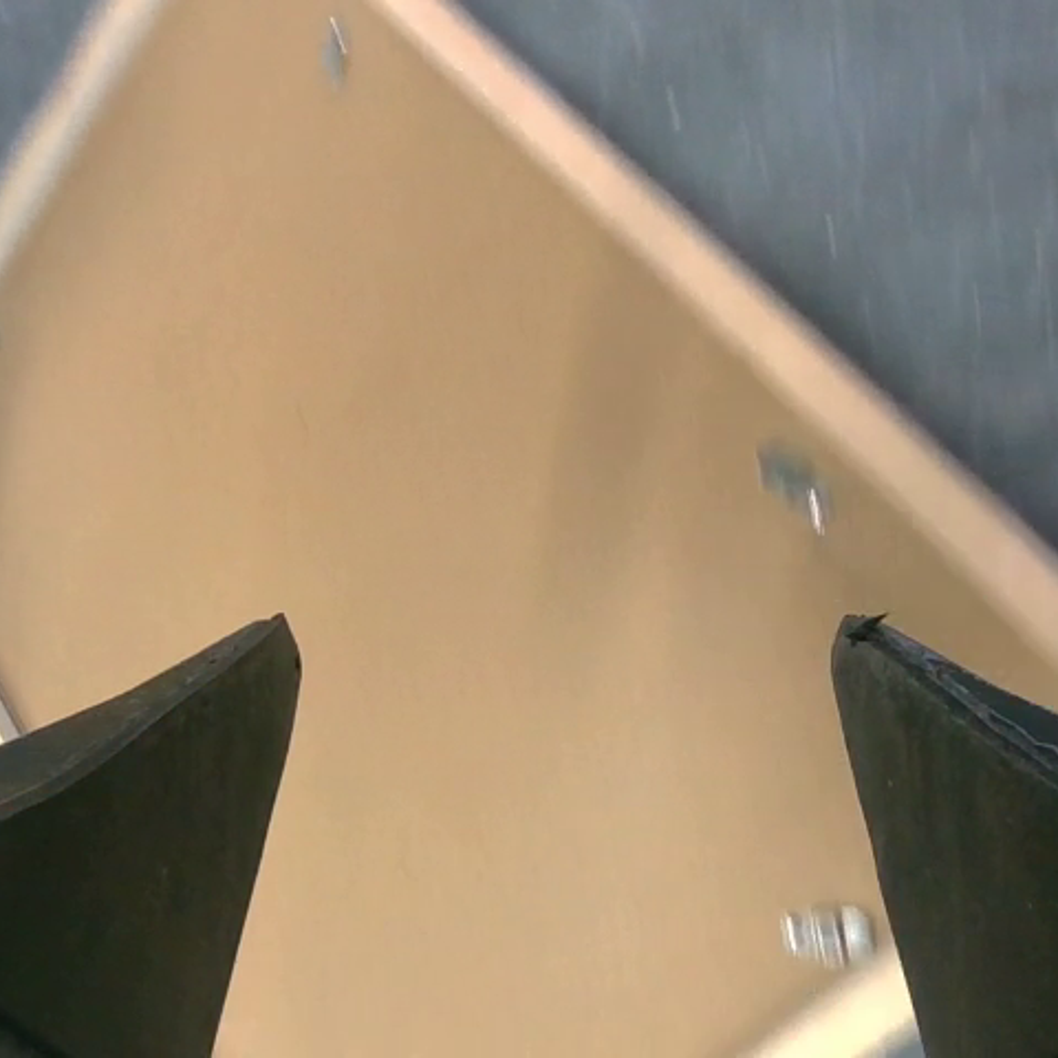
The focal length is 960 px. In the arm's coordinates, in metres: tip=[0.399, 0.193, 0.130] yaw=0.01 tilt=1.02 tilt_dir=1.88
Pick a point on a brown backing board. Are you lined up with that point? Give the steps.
Brown backing board: at (373, 384)
Where the gripper would land if lowered vertically: (763, 619)
Error right in the picture ≈ -0.131 m
Error up in the picture ≈ 0.077 m
Picture right, in the arm's axes = (cos(yaw), sin(yaw)) = (cos(0.01), sin(0.01)) = (1.000, 0.010)
Picture up, in the arm's axes = (-sin(yaw), cos(yaw)) = (-0.010, 1.000)
Move = error right × picture right + error up × picture up = -0.131 × (1.000, 0.010) + 0.077 × (-0.010, 1.000) = (-0.132, 0.076) m
Goal = tip + move = (0.399, 0.193) + (-0.132, 0.076) = (0.267, 0.269) m
Distance to move = √((-0.132)² + 0.076²) = 0.152 m
Lined up (within 0.02 m)? 0.152 ≥ 0.02, so no
